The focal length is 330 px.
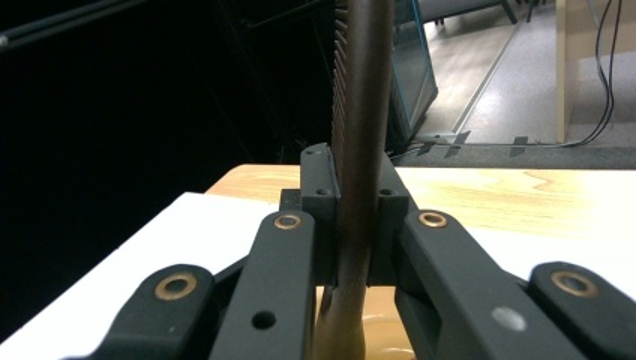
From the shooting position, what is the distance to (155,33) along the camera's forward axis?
1.073 metres

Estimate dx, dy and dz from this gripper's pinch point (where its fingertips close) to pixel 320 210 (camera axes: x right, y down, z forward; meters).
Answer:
(-0.008, 0.001, -0.028)

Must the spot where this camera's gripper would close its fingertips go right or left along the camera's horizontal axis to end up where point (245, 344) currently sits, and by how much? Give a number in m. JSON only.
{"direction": "left", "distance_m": 0.019}

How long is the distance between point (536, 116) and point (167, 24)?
5.279 ft

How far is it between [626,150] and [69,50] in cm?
181.4

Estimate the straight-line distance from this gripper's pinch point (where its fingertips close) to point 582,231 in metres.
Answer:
0.214

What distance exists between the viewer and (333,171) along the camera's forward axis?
98mm

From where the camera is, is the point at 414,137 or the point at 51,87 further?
the point at 414,137

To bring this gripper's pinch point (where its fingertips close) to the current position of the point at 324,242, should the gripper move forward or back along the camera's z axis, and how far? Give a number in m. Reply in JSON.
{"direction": "back", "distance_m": 0.026}

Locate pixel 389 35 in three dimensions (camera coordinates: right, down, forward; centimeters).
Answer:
(1.4, -2.8, 6.3)

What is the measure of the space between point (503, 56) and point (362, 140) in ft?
8.509

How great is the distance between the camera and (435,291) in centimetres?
6.1

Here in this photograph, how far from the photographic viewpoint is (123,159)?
103.9 cm

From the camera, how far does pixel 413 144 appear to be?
1.725 metres

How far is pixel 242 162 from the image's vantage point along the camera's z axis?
1.383m

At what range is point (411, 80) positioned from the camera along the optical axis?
5.474 feet

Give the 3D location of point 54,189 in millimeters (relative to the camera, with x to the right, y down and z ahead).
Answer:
(-741, 28, 912)

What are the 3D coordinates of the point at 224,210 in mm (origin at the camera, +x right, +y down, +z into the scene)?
(-118, 39, 413)

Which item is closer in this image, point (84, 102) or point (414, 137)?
point (84, 102)

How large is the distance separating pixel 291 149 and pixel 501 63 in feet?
5.199

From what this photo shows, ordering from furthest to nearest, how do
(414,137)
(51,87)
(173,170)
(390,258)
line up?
(414,137)
(173,170)
(51,87)
(390,258)

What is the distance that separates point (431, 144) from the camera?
166.1 centimetres

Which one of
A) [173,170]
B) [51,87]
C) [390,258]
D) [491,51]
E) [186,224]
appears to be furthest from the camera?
[491,51]

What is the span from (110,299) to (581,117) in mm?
1735

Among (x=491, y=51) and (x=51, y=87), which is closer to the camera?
(x=51, y=87)

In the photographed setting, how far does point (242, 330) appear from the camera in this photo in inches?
1.87
